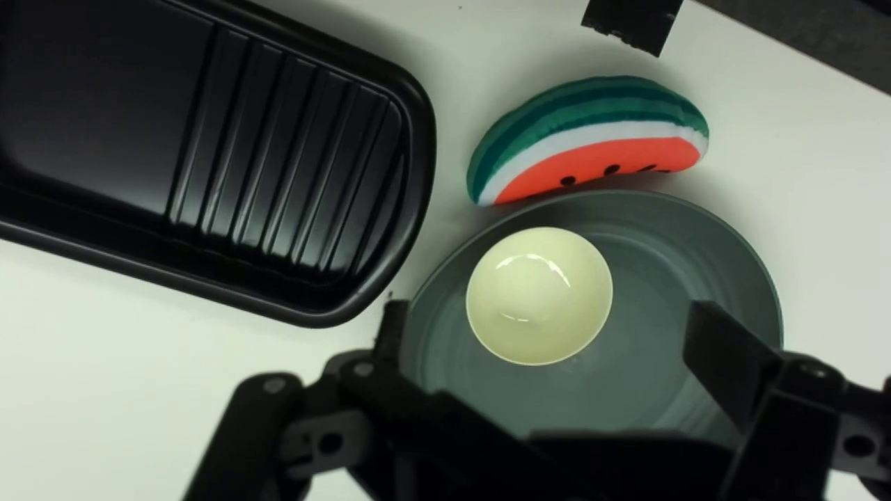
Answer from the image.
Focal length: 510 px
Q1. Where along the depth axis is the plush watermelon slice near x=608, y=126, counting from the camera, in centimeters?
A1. About 24.8 centimeters.

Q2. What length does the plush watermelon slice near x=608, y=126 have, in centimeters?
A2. About 11.7 centimeters.

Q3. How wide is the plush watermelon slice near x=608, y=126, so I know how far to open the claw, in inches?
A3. About 2.0 inches.

